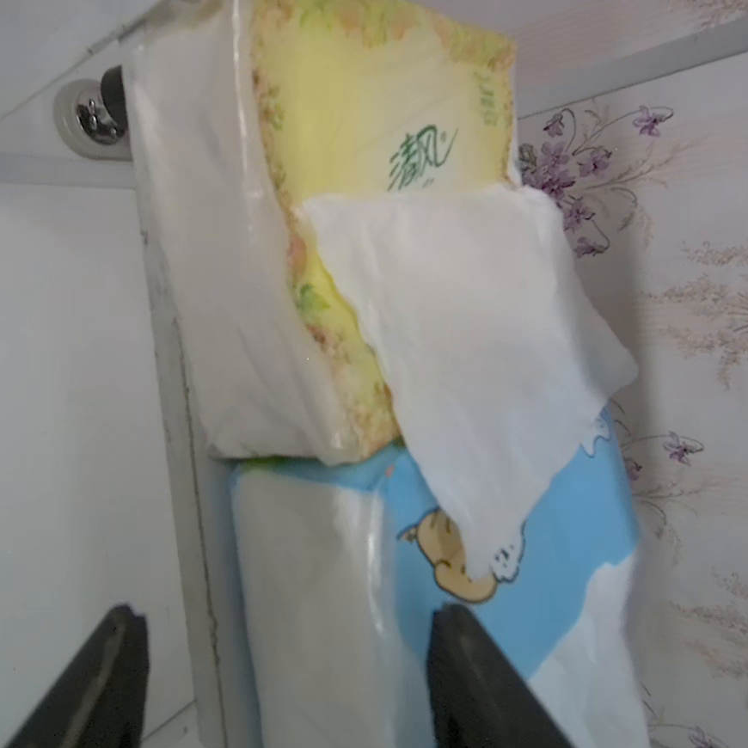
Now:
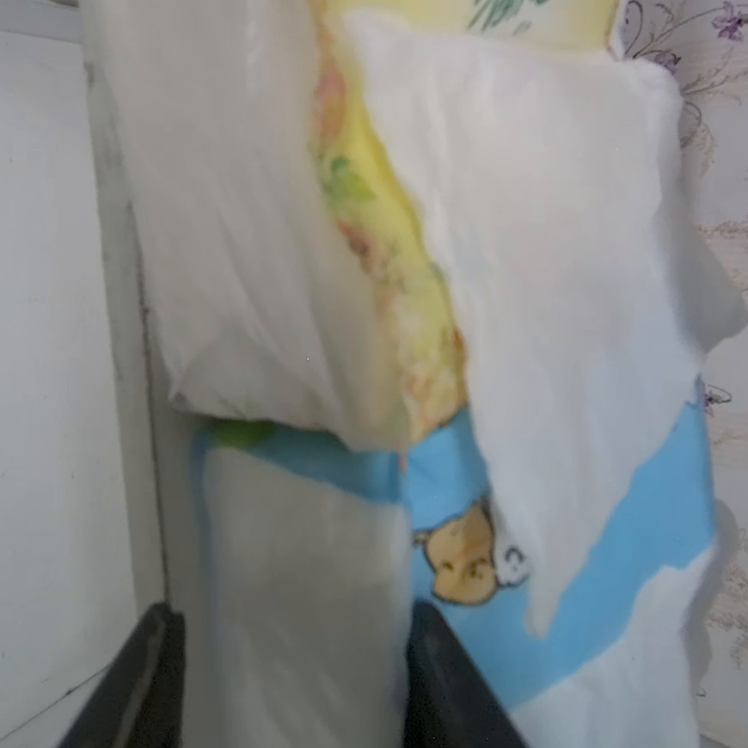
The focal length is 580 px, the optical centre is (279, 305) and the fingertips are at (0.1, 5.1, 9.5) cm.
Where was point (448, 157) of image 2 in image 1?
[379, 275]
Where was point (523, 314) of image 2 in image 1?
[441, 376]
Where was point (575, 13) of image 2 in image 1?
[469, 165]
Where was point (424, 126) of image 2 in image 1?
[360, 258]
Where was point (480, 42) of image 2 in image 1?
[397, 198]
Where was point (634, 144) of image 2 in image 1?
[528, 246]
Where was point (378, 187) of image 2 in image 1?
[331, 300]
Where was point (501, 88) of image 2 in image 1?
[416, 225]
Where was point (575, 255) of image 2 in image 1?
[484, 332]
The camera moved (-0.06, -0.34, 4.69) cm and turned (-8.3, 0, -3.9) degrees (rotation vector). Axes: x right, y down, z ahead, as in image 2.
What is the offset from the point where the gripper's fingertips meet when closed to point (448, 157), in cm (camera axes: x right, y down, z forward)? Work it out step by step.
Match in image 1: (379, 275)
Lens distortion: small
With the camera's turn undone = (379, 275) rotated by (8.3, 0, 3.9) degrees = (385, 197)
Parallax in x = 385 - 448 = -63 px
Pixels from centre = 385 - 279 = 106 px
Depth = (focal length · move right - pixels from centre · move ahead) / parallax = (580 · (-0.06) - 106 · 4.69) / (-63) = (-34.8 - 497.14) / (-63) = -531.94 / (-63) = 8.4 cm
Right of the camera ≈ 2.5 cm
Down from the camera ≈ -2.0 cm
Offset = (right, down, depth) - fingertips = (2.5, -2.0, 8.4) - (0.1, 5.1, 9.5) = (2.4, -7.1, -1.1) cm
Between the fingers? no
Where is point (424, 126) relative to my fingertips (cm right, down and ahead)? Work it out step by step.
Match in image 1: (360, 258)
Lens distortion: small, but non-square pixels can throw off triangulation
Depth ≈ 8.7 cm
Right of the camera ≈ 2.2 cm
Down from the camera ≈ -2.5 cm
Offset = (right, down, depth) - fingertips = (2.2, -2.5, 8.7) - (0.1, 5.1, 9.5) = (2.1, -7.6, -0.8) cm
Between the fingers? no
